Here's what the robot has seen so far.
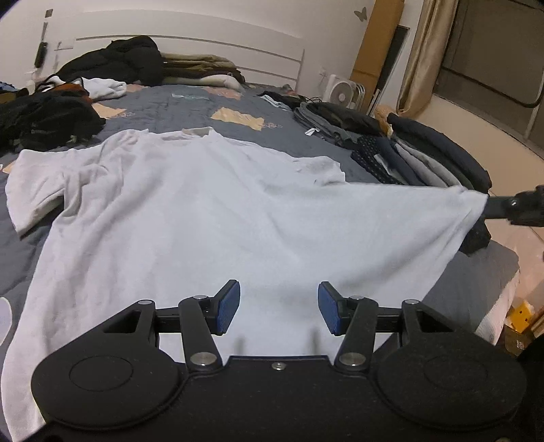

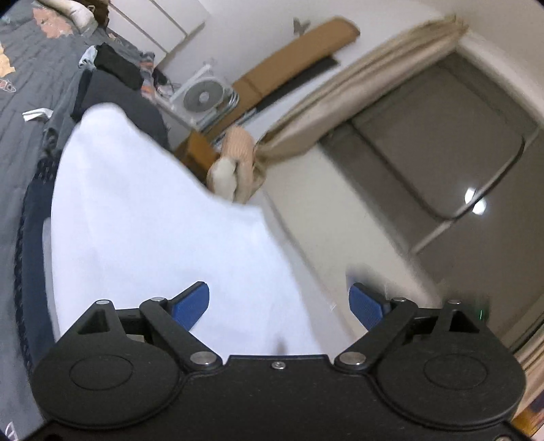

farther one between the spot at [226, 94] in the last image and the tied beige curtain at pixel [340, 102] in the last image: the spot at [226, 94] in the last image
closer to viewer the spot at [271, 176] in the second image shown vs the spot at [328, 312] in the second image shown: the spot at [328, 312] in the second image shown
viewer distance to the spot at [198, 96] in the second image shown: 1.324 m
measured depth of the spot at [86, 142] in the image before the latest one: 0.434 m
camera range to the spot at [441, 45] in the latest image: 1.069 m
